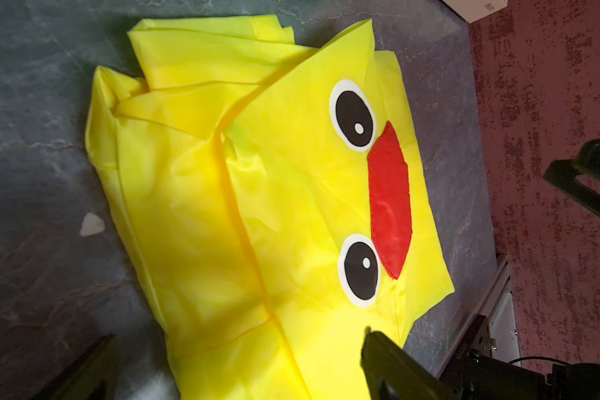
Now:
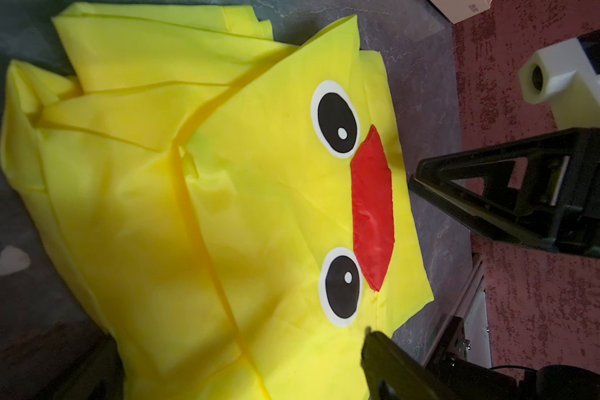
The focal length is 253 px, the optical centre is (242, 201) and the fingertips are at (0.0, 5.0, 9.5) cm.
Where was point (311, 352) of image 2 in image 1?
[333, 325]
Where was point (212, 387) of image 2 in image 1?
[244, 344]
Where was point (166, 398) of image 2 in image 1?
[205, 351]
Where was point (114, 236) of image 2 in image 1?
[167, 207]
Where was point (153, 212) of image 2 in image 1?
[199, 188]
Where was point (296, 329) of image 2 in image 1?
[318, 303]
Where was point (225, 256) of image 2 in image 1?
[257, 230]
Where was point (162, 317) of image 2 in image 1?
[206, 277]
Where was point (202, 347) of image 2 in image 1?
[236, 306]
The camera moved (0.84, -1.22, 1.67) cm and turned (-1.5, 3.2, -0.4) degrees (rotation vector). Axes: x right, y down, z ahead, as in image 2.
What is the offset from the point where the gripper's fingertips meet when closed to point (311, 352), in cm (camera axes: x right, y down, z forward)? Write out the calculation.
In image 1: (333, 325)
Lens distortion: small
Corrected for the turn = (333, 325) rotated by (1.5, -3.2, 0.4) degrees = (316, 315)
Shift in y = 315 − 352 = -37 px
Pixels from centre = 315 − 201 = 114 px
Depth = (focal length × move down − pixels from centre × move ahead) ÷ shift = (253 × (-1.22) − 114 × 1.67) ÷ (-37) = (-308.66 − 190.38) ÷ (-37) = -499.04 ÷ (-37) = 13.5 cm
Right of the camera ≈ 3.7 cm
Down from the camera ≈ 7.6 cm
From the fingertips = (right, down, depth) − fingertips = (3.7, 7.6, 13.5) − (0.0, 5.0, 9.5) = (3.7, 2.6, 4.0) cm
Would the fingertips close on that exact spot? no
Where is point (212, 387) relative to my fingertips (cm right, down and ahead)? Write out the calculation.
In image 1: (244, 344)
Lens distortion: small
Corrected for the turn = (244, 344) rotated by (1.5, -3.2, 0.4) degrees = (229, 336)
Shift in y = 336 − 387 = -51 px
Pixels from centre = 336 − 201 = 135 px
Depth = (focal length × move down − pixels from centre × move ahead) ÷ shift = (253 × (-1.22) − 135 × 1.67) ÷ (-51) = (-308.66 − 225.45) ÷ (-51) = -534.11 ÷ (-51) = 10.5 cm
Right of the camera ≈ -1.2 cm
Down from the camera ≈ 7.2 cm
From the fingertips = (right, down, depth) − fingertips = (-1.2, 7.2, 10.5) − (0.0, 5.0, 9.5) = (-1.2, 2.2, 1.0) cm
Would the fingertips close on that exact spot? no
